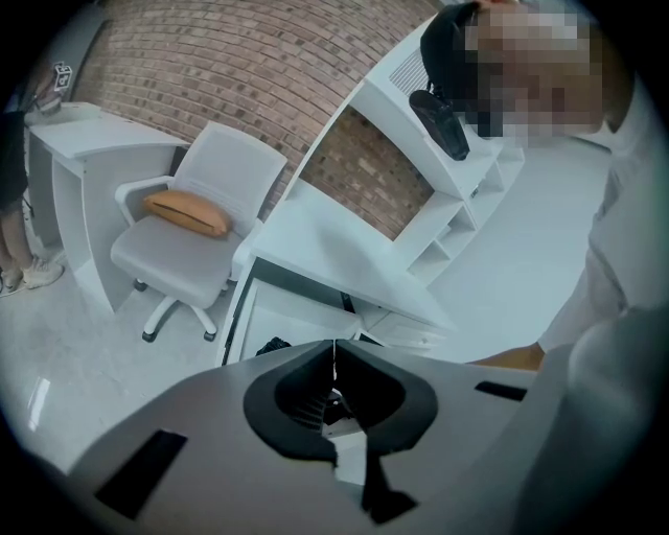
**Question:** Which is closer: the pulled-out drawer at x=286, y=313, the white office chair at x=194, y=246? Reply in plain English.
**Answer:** The pulled-out drawer is in front.

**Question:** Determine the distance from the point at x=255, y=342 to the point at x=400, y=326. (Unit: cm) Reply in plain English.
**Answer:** Roughly 42.4 centimeters.

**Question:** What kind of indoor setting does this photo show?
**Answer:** An office-like room

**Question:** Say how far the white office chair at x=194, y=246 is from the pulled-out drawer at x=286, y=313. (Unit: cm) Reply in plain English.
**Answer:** 47.2 centimeters or so.

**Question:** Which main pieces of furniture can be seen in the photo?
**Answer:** Desks, a chair, shelves and a drawer

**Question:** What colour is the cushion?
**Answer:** Orange-brown

